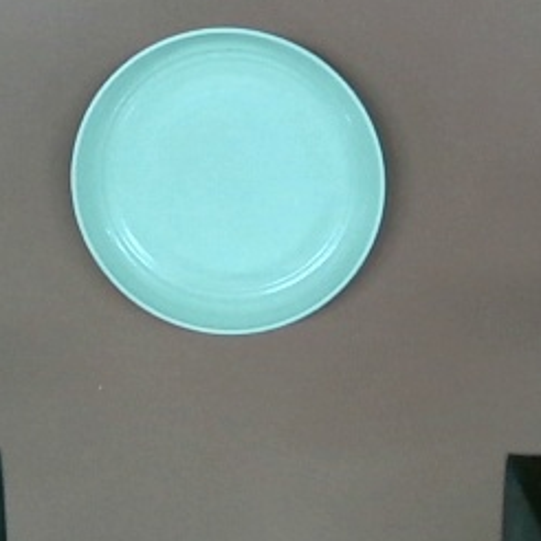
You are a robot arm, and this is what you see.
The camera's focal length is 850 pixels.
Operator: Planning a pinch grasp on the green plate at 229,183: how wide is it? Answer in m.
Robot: 0.200
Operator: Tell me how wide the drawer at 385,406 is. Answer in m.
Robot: Not in view
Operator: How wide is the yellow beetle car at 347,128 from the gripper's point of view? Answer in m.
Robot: Not in view
